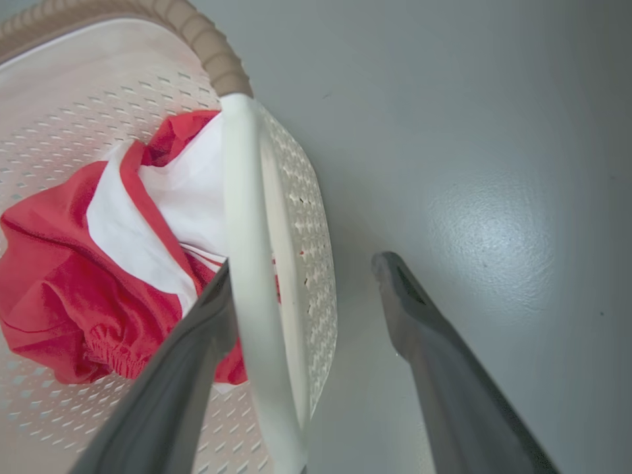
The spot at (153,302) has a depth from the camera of 21.0 cm.
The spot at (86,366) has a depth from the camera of 23.5 cm.
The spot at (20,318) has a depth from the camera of 19.7 cm.
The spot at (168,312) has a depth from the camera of 20.9 cm.
